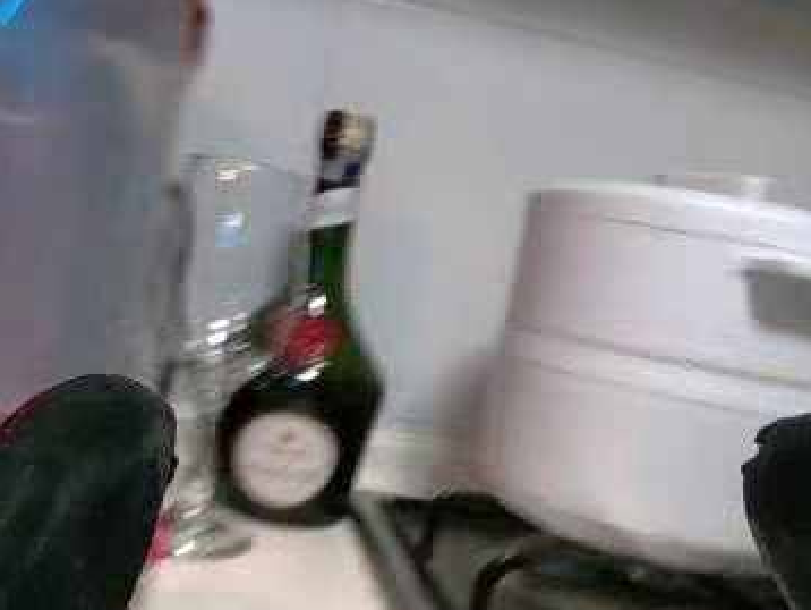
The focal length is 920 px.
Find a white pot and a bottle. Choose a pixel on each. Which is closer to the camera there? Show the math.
White pot: pixel (721, 282), depth ≈ 40.9 cm
Bottle: pixel (293, 429), depth ≈ 52.0 cm
Comparison: 40.9 < 52.0
Closer: white pot
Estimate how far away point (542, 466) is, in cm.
45.4
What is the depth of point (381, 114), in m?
0.62
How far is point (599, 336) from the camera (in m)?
0.43
